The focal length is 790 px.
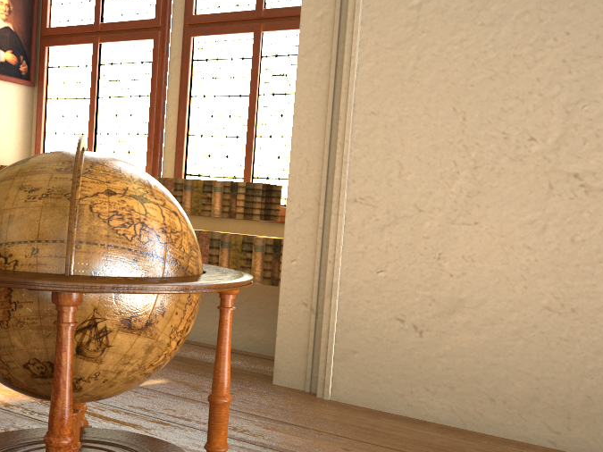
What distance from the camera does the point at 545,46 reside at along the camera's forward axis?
459 centimetres

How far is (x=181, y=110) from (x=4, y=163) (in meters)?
2.19

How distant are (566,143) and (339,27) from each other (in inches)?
69.3

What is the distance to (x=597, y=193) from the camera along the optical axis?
4.40 metres

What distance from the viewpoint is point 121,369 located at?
2.61 meters

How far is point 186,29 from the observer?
7.22 m

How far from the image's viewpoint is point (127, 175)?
8.89 ft

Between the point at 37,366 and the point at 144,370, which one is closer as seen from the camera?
the point at 37,366

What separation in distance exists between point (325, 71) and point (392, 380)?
213 centimetres

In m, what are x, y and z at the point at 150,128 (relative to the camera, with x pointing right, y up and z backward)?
(-1.40, 0.90, -7.42)

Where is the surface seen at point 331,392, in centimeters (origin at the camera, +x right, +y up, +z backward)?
(20, -112, -525)

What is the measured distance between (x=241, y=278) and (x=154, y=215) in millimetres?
379

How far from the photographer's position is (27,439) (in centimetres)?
312

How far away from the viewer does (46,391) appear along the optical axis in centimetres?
261

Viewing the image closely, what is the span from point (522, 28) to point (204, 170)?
3.34 metres

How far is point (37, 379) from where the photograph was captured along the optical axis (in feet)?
8.38

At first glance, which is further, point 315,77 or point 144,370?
point 315,77

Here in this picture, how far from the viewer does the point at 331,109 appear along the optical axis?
5409 millimetres

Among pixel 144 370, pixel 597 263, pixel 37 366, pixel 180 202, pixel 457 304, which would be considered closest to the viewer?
pixel 37 366

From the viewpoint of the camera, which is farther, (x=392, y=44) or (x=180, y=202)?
(x=180, y=202)

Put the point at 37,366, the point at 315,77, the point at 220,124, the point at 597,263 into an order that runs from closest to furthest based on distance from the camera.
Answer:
the point at 37,366
the point at 597,263
the point at 315,77
the point at 220,124

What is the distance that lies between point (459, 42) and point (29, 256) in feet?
10.6

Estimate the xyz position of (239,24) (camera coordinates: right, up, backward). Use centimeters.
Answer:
(-53, 171, -690)
